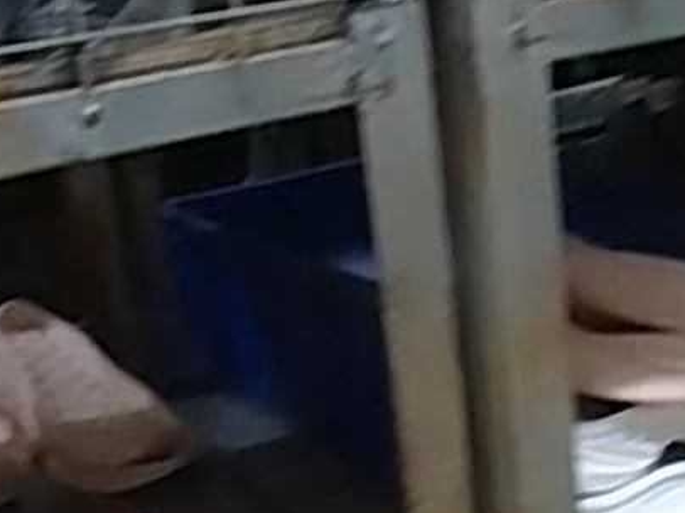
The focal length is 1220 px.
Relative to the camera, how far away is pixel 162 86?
49.4 cm

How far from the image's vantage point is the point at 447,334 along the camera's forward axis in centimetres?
58.3

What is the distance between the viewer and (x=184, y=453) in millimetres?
968

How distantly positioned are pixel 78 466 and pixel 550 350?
1.594ft

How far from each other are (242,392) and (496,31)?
2.314ft

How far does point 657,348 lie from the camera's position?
81.0 centimetres

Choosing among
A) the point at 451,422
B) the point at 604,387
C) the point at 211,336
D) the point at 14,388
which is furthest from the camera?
the point at 211,336

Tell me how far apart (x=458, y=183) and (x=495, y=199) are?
21 mm

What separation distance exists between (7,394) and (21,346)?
0.149 feet

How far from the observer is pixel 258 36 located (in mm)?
512

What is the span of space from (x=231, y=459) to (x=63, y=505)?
148mm

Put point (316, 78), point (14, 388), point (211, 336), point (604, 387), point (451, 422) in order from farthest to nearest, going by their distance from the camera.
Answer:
point (211, 336), point (14, 388), point (604, 387), point (451, 422), point (316, 78)

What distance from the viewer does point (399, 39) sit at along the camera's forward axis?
53.4cm

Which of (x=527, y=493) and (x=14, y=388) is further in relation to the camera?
(x=14, y=388)

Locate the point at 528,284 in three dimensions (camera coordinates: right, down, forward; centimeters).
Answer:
(9.0, 1.3, 59.8)

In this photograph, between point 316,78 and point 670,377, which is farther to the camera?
point 670,377

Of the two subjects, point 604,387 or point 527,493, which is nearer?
point 527,493

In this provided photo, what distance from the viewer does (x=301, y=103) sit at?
52.5 centimetres

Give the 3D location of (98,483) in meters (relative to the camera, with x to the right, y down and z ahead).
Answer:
(-0.194, 0.180, 0.964)

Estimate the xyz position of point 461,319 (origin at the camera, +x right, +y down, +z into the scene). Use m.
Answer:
(0.056, 0.030, 0.586)

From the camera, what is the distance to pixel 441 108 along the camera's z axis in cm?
54.9

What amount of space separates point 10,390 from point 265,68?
688 mm

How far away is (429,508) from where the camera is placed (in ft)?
1.950
